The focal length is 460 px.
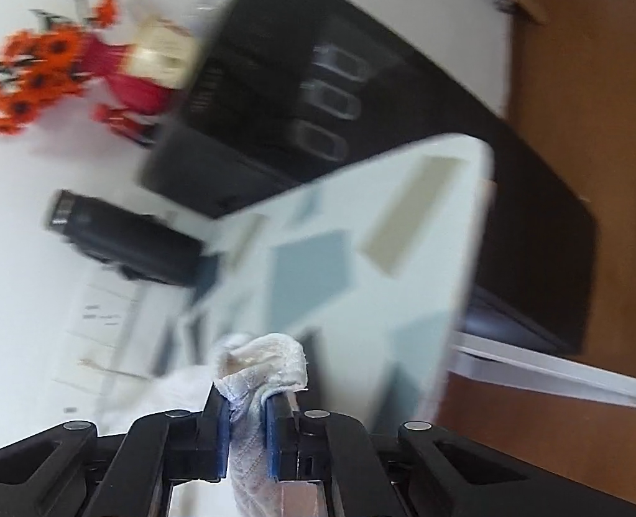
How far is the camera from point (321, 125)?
567 millimetres

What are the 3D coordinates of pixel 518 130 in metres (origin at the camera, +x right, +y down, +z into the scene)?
(0.606, -0.379, 1.258)

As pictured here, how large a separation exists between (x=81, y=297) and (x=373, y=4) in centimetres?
95.5

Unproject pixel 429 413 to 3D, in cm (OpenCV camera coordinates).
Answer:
(5.8, 7.7, 22.1)

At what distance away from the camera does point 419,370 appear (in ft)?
0.753

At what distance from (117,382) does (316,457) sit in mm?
728

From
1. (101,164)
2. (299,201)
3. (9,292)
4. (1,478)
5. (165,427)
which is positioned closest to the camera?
(1,478)

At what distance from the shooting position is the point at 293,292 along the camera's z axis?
15.40 inches

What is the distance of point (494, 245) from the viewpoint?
27.86 inches

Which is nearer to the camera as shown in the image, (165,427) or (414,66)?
(165,427)

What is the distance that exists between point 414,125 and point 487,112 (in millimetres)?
183

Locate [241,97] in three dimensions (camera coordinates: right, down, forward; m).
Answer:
(-0.084, -0.187, 0.511)

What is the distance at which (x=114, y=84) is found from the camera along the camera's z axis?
2.077 ft

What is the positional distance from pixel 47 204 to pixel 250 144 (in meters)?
0.416

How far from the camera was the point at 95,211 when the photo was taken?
2.086 ft

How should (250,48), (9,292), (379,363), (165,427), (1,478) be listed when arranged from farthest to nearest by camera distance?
(9,292), (250,48), (379,363), (165,427), (1,478)

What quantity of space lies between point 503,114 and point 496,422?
85.5cm

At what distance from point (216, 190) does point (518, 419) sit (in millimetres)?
806

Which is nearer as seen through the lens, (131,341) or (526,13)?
(131,341)

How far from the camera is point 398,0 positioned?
109.3 cm

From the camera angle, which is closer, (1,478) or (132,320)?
(1,478)

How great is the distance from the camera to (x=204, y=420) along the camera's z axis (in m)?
0.096

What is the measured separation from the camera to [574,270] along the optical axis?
2.767ft
